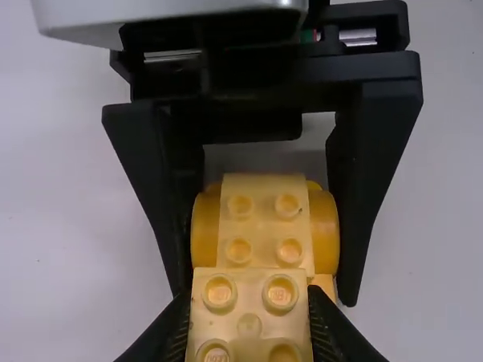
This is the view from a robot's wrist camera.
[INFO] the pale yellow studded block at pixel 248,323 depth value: 3.1 in
